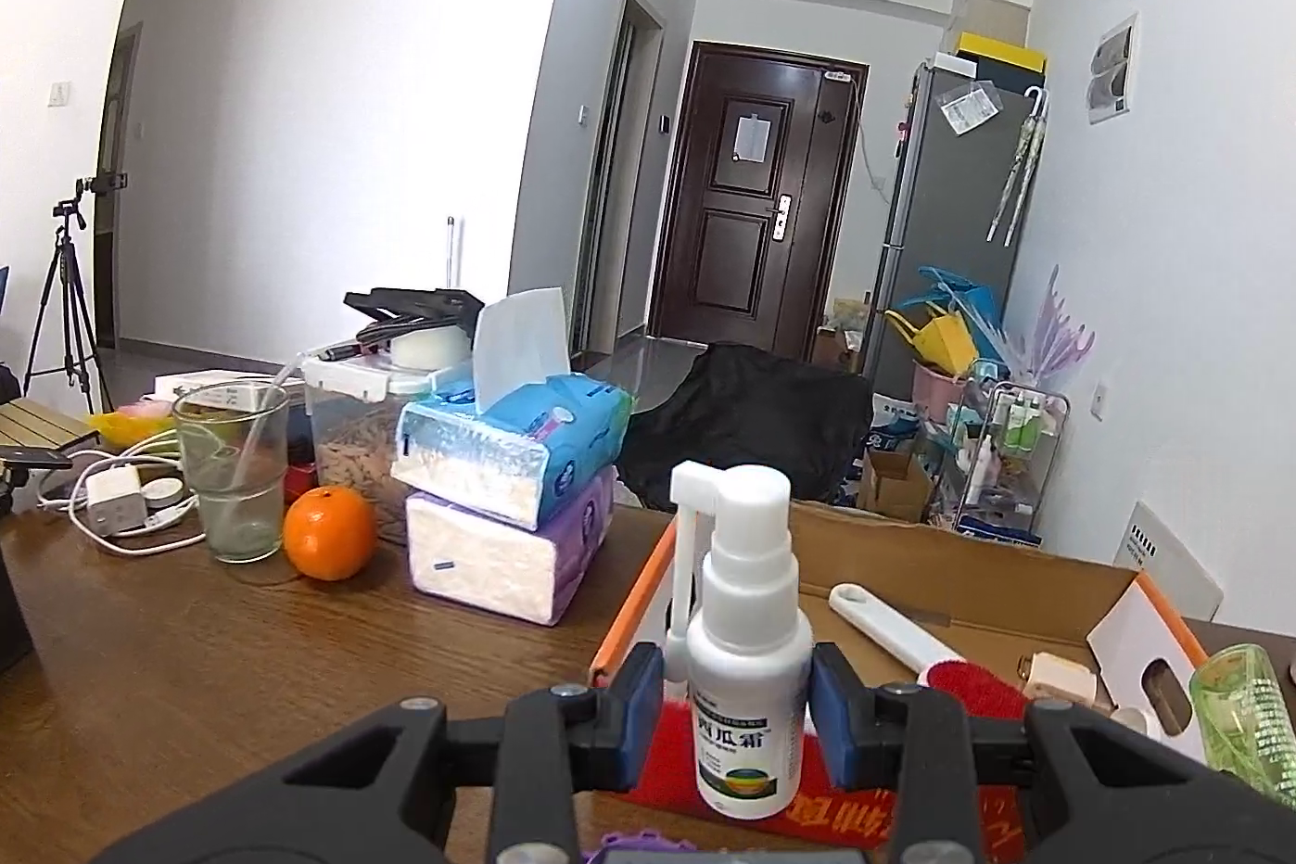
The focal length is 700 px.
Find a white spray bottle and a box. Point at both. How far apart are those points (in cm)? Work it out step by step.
White spray bottle: at (743, 655), depth ≈ 12.8 cm
Box: at (893, 484), depth ≈ 212.4 cm
Offset across the image ≈ 48.3 cm
Depth offset = 212.4 - 12.8 = 199.6 cm
Distance = √(offset across the image² + depth offset²) = √(48.3² + 199.6²) = 205.4 cm
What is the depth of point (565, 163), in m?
2.69
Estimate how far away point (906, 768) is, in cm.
8.0
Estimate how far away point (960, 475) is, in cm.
202.4
